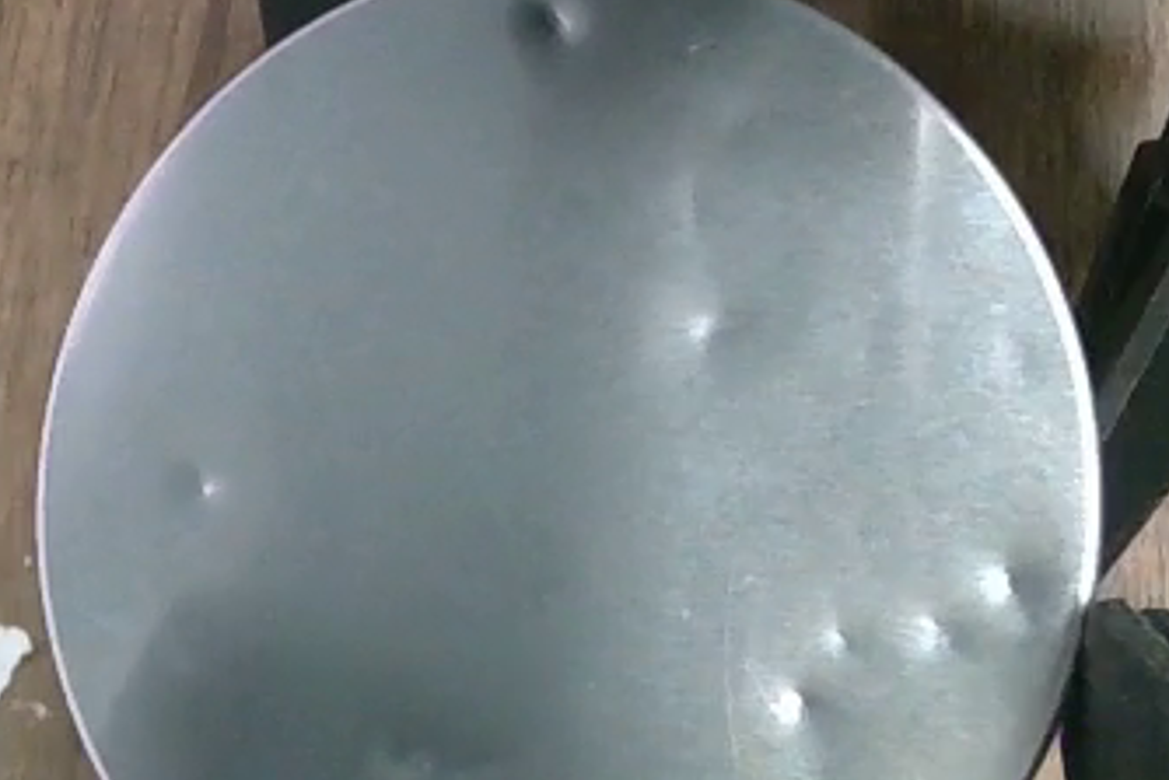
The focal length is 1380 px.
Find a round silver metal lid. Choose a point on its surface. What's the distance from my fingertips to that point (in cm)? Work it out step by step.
Where the fingertips would meet: pixel (523, 700), depth ≈ 9.5 cm
Round silver metal lid: pixel (575, 477), depth ≈ 10.4 cm
Ahead = object depth − fingertip depth = 10.4 − 9.5 = 0.9 cm
Right of the fingertips ≈ 0.4 cm
Down from the fingertips ≈ -1.4 cm
Straight-line distance = √(ahead² + right² + down²) = √(0.9² + 0.4² + (-1.4)²) = 1.7 cm
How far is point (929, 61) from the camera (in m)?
0.207
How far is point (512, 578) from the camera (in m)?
0.103
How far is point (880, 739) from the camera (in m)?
0.095
